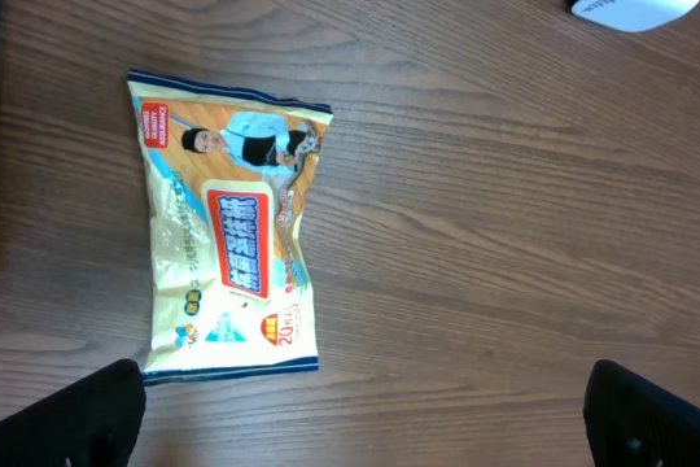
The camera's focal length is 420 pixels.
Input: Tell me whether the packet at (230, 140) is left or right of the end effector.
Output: left
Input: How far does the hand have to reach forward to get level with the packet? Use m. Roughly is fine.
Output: about 0.21 m
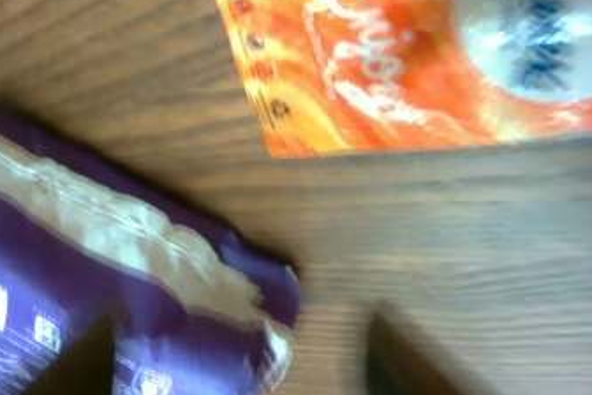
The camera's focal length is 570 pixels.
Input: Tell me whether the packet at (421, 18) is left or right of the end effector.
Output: right
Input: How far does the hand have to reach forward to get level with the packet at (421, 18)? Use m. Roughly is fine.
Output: about 0.04 m
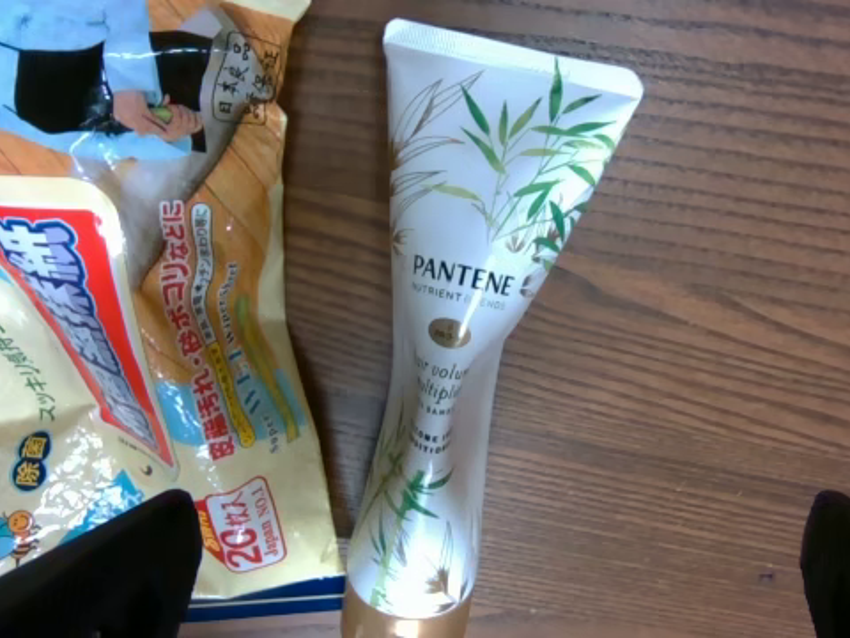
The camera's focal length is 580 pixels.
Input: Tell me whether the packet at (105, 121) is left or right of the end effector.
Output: left
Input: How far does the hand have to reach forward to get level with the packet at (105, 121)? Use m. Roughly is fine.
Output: about 0.08 m
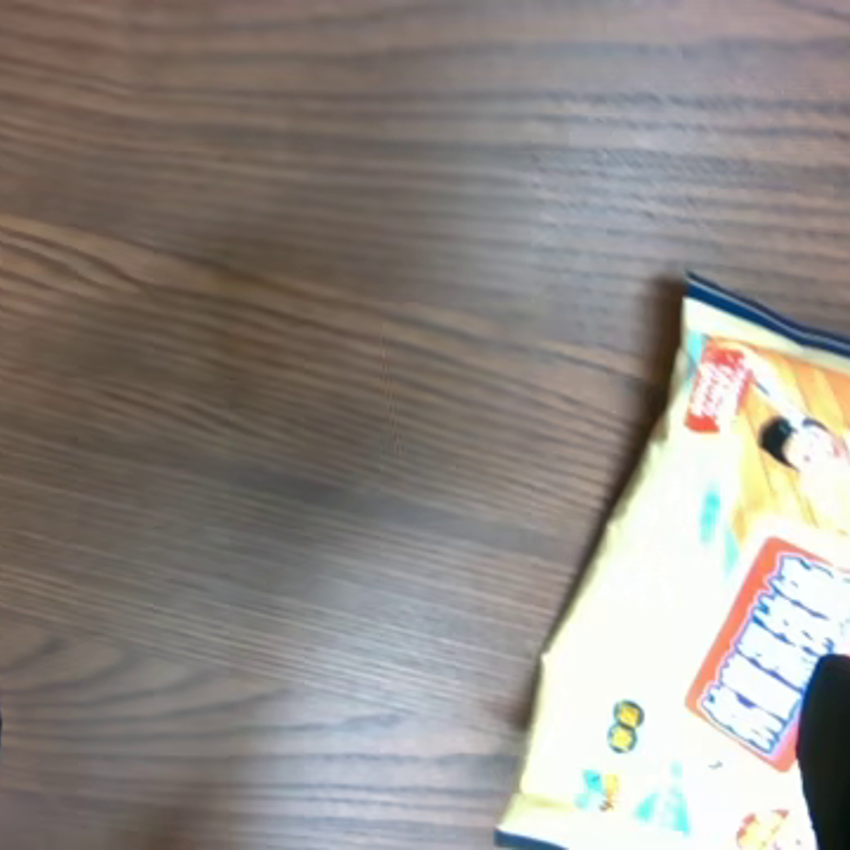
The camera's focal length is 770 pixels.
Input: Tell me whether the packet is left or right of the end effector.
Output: right
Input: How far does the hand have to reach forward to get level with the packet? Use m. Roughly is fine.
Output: about 0.14 m
